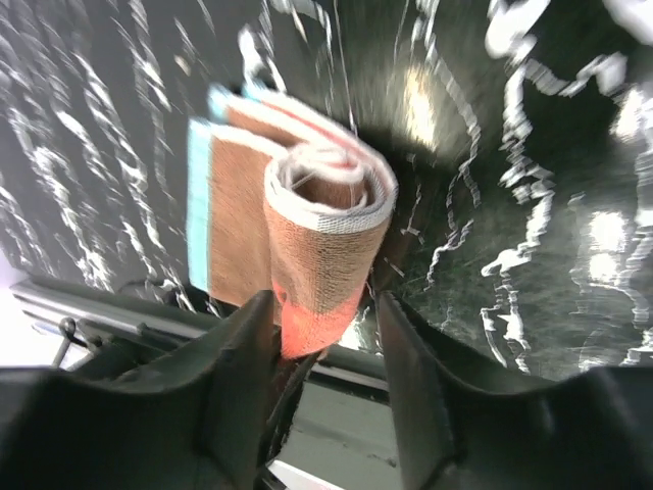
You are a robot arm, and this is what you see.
Prompt: Please determine whether pixel (138, 323) is closer to the camera than pixel (420, 418). True or false?
Response: False

Prompt: If you measured from the camera, would pixel (18, 306) or pixel (262, 105) be closer?
Response: Pixel (262, 105)

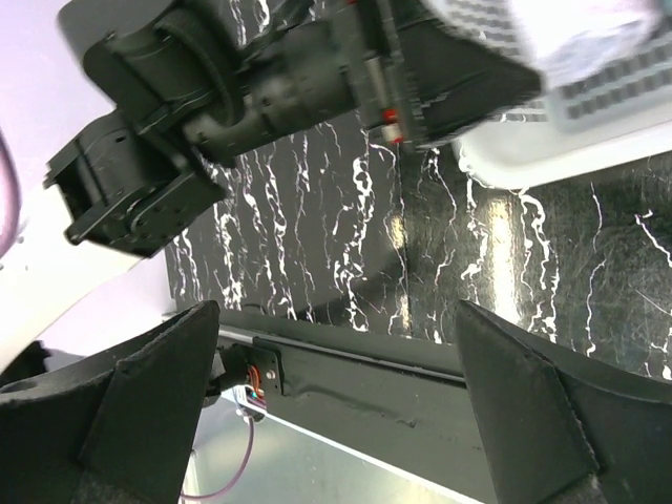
Prompt: Please determine whether pixel (626, 395) is closer to the camera than pixel (610, 231). True or false?
Response: True

Prompt: If you measured from the camera, would pixel (317, 69) or pixel (610, 232) be closer?
Response: Pixel (317, 69)

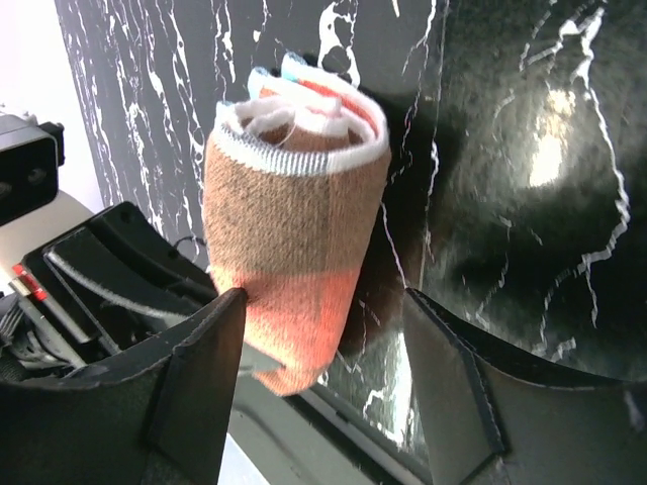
Prompt: Please determine whether pixel (485, 46) is closer to the camera than pixel (168, 299). True or false?
Response: True

Prompt: If you measured from the camera, would pixel (277, 71) or pixel (137, 464) be closer?
Response: Pixel (137, 464)

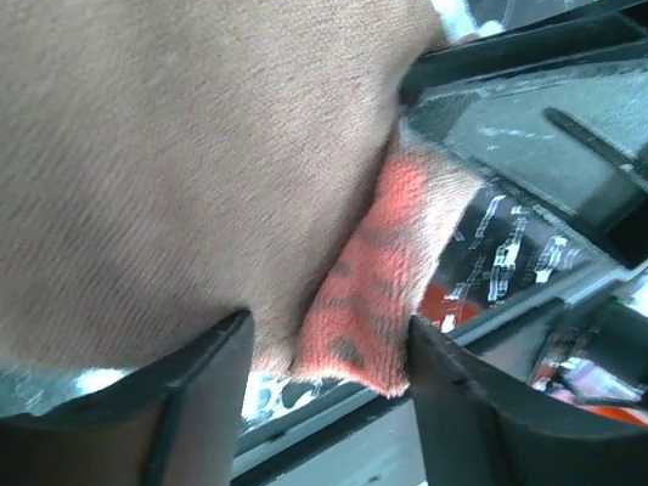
Prompt: Please determine whether pixel (342, 423) is closer to the camera than pixel (488, 45). True or false?
Response: False

Prompt: If you measured from the camera, would pixel (242, 423) or pixel (280, 203) be closer?
Response: Pixel (280, 203)

